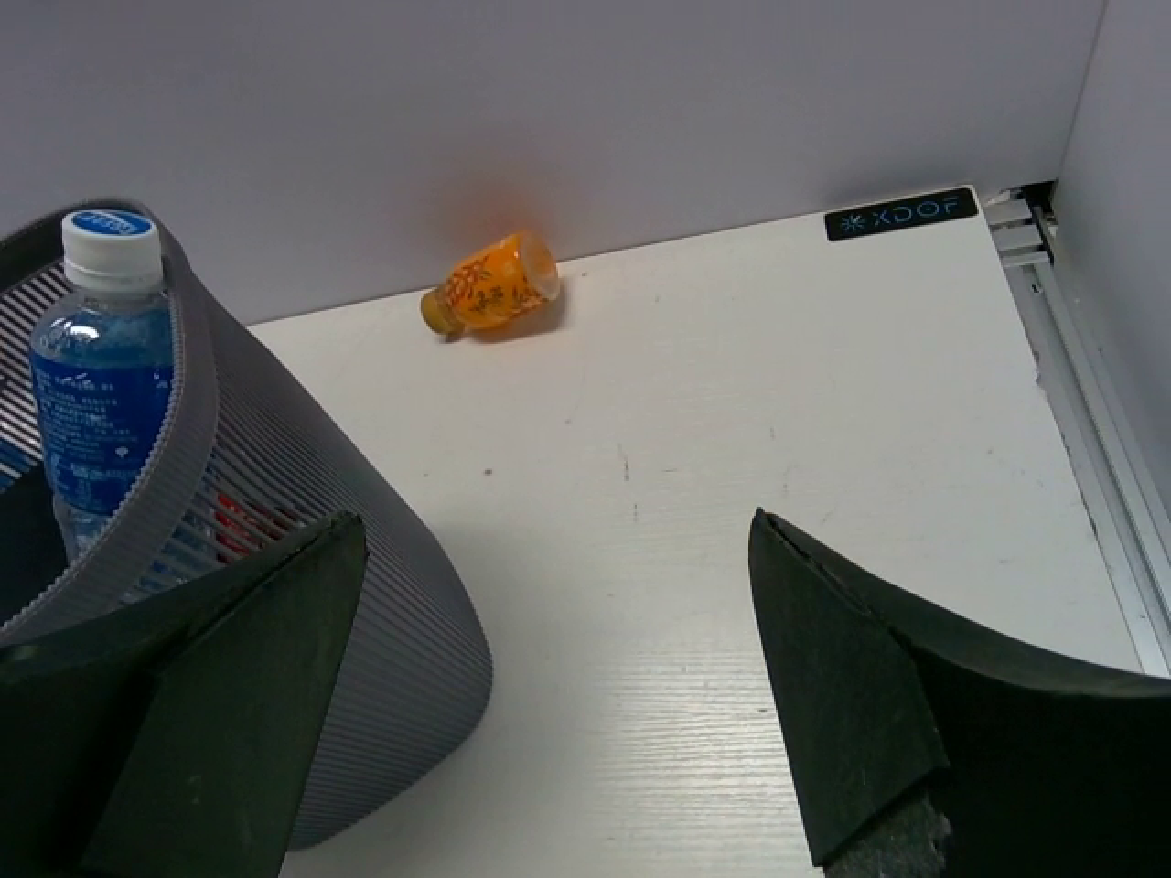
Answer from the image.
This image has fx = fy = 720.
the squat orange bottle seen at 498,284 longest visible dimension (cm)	12.4
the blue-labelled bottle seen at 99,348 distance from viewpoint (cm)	26.4
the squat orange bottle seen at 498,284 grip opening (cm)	6.1
